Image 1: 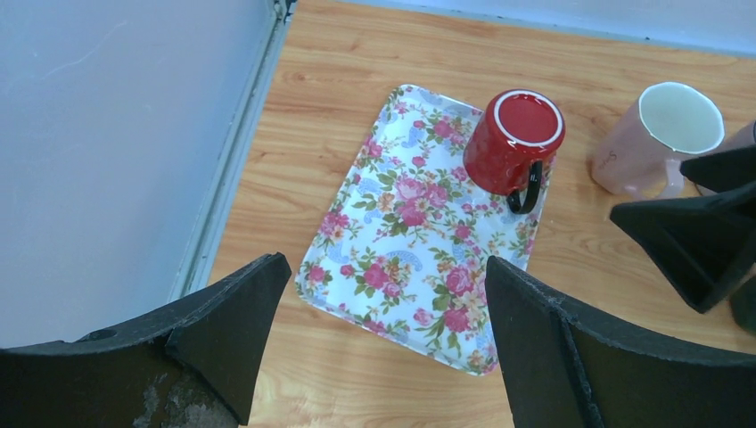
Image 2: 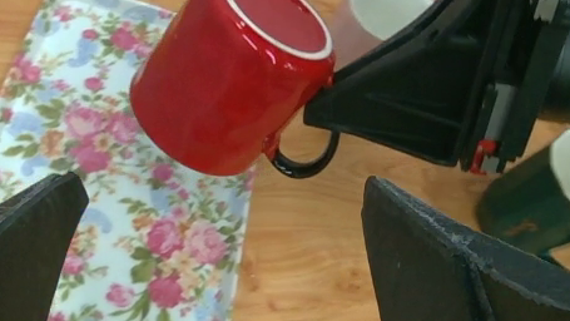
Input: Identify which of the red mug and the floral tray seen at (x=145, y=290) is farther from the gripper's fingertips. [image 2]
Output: the floral tray
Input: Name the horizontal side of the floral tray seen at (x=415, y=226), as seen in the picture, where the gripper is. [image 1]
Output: left
